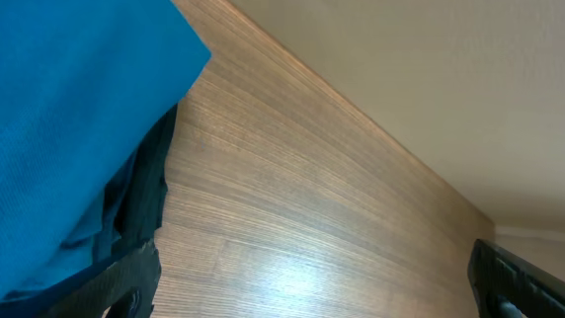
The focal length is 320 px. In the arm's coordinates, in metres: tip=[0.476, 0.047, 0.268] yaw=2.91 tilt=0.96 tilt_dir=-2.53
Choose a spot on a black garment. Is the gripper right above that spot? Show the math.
Black garment: pixel (139, 217)
Spot straight below the gripper: (119, 222)
Error right in the image: about 0.015 m
Error up in the image: about 0.003 m
Image right, in the arm's axes = (cos(yaw), sin(yaw)) = (cos(2.91), sin(2.91)) = (-0.973, 0.230)
Image up, in the arm's axes = (-sin(yaw), cos(yaw)) = (-0.230, -0.973)
Move = error right * image right + error up * image up = 0.015 * (-0.973, 0.230) + 0.003 * (-0.230, -0.973) = (-0.015, 0.001) m
Target = tip + move = (0.476, 0.047) + (-0.015, 0.001) = (0.461, 0.048) m
Length of the move = sqrt((-0.015)^2 + 0.001^2) = 0.015 m
Lined up (within 0.02 m)? 0.015 < 0.02, so yes
